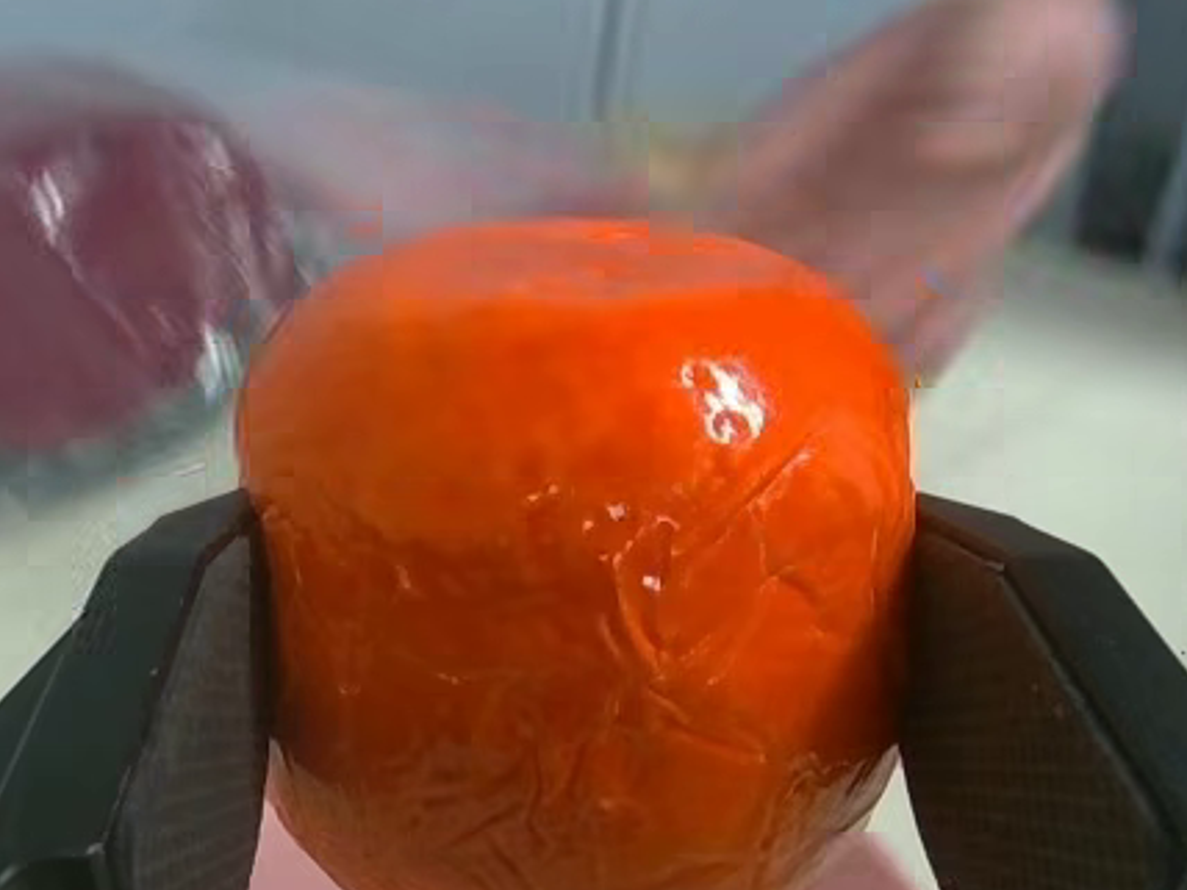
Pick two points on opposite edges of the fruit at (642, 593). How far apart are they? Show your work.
Actual span ≈ 4.9 cm
Opposite edges: (274, 615), (902, 578)
Span in pixels = √((902 - 274)² + (615 - 578)²) = 629 px
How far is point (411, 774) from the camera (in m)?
0.082
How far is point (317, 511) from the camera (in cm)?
8.2
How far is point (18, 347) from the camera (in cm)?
35.9
